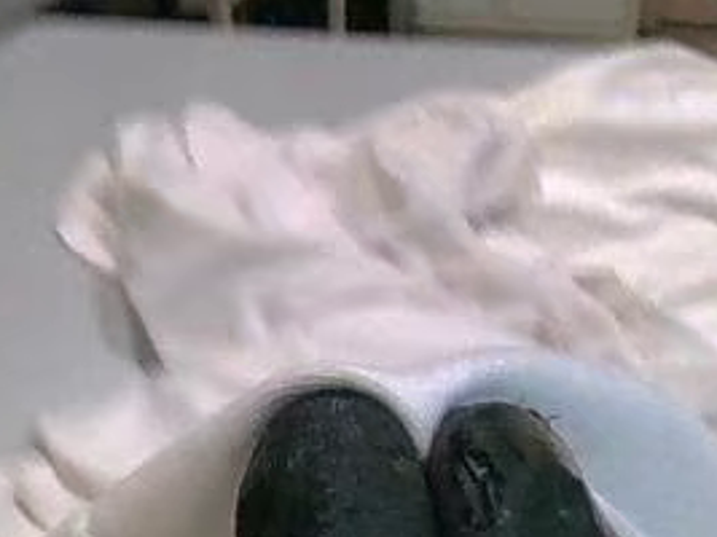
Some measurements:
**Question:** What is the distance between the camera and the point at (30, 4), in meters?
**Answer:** 0.895 meters.

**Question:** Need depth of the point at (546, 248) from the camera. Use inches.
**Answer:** 19.4 inches, roughly.

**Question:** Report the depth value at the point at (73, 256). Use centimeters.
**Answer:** Close to 52.7 centimeters.

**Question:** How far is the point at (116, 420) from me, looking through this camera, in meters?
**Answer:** Close to 0.372 meters.

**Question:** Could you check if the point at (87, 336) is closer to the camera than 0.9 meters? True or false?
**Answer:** true

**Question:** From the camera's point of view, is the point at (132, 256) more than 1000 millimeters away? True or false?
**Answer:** false

